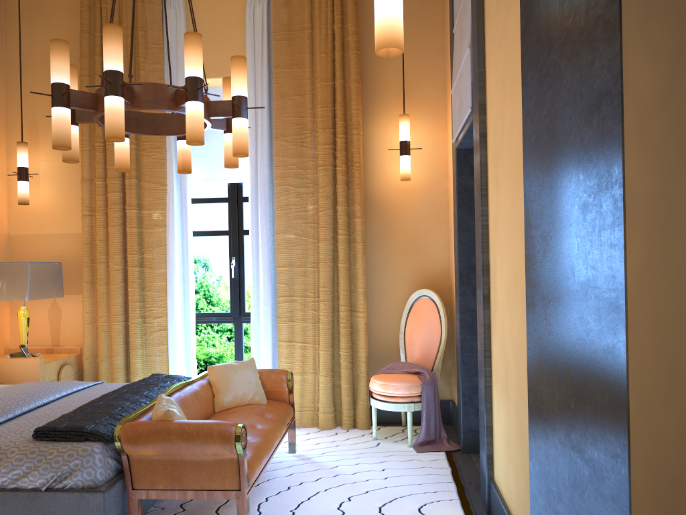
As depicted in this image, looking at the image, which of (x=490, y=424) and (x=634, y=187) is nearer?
(x=634, y=187)

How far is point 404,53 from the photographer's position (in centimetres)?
504

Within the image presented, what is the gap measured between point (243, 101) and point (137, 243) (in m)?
2.29

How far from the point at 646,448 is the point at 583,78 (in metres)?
0.56

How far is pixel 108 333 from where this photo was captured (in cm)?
504

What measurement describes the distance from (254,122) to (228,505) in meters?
3.08

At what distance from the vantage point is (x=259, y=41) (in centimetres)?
500

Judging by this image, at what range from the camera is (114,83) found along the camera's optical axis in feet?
9.00

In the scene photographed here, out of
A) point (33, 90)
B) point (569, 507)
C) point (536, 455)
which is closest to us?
point (569, 507)

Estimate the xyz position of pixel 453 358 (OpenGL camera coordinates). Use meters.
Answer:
(0.92, -0.74, -4.94)

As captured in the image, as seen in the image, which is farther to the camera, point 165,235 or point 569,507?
point 165,235

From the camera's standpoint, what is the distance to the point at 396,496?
342 centimetres

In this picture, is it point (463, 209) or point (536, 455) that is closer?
point (536, 455)

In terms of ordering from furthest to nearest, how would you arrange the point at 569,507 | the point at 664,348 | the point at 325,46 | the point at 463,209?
the point at 325,46
the point at 463,209
the point at 569,507
the point at 664,348

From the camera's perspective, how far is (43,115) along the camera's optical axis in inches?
208

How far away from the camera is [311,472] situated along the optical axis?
386 cm

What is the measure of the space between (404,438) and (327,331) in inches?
41.0

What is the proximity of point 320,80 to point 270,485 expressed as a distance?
10.3ft

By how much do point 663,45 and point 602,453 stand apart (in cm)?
58

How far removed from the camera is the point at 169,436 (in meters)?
2.78

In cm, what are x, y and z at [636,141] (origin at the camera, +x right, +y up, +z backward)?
(37, 16, -75)

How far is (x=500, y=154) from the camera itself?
2793 mm

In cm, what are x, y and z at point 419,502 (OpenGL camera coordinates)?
(43, -130, -333)
